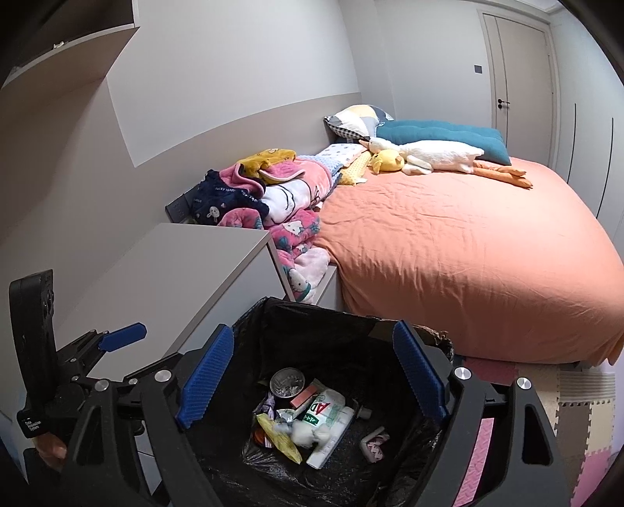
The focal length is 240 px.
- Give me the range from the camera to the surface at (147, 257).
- Around 51.8 cm.
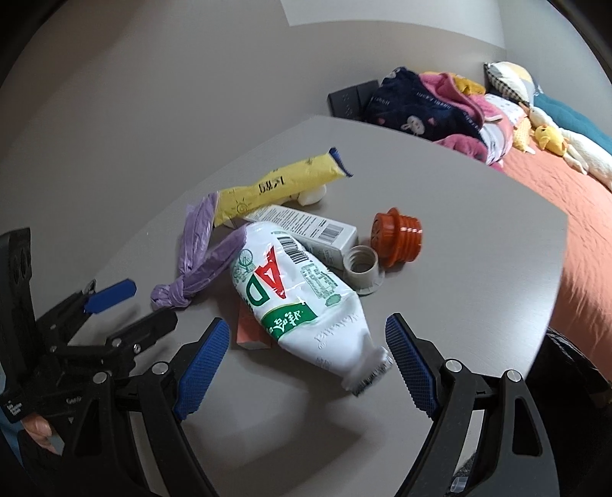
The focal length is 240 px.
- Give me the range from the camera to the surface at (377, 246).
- Around 16.4 cm.
